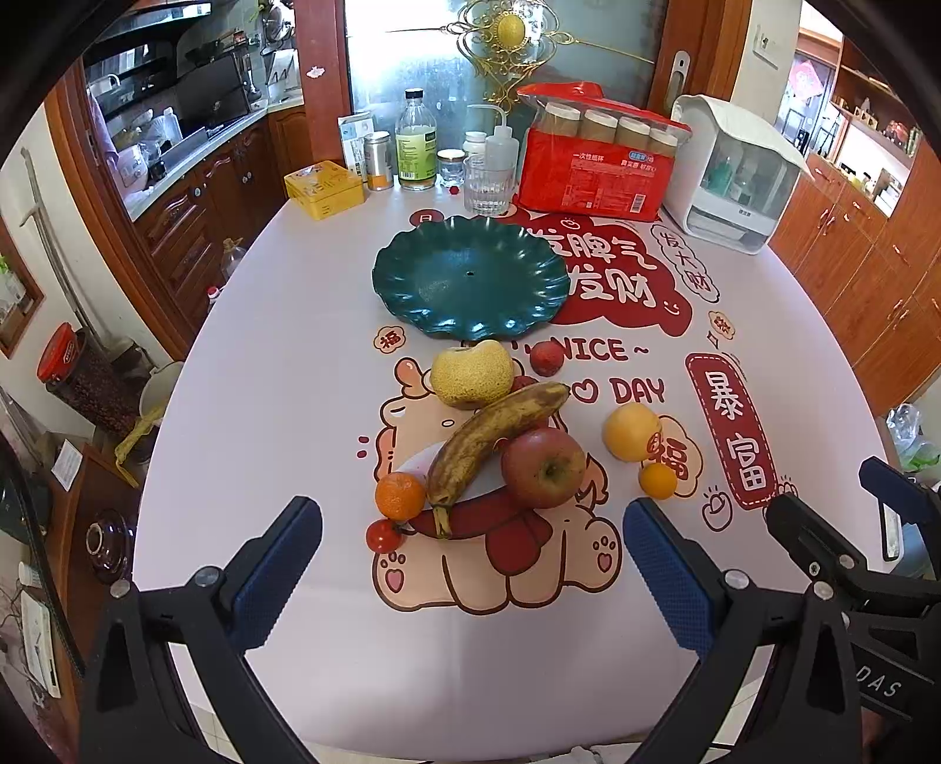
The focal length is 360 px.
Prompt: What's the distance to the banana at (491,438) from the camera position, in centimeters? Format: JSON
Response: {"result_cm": 28.6}

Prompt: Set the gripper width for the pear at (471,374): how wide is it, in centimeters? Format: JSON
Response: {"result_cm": 7.2}

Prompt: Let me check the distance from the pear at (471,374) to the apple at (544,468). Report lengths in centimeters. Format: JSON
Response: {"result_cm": 9.5}

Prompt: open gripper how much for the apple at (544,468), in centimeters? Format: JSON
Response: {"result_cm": 6.4}

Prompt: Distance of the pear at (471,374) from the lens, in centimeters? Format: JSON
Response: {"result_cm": 29.4}

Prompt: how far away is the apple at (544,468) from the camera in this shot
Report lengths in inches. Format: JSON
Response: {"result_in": 10.2}

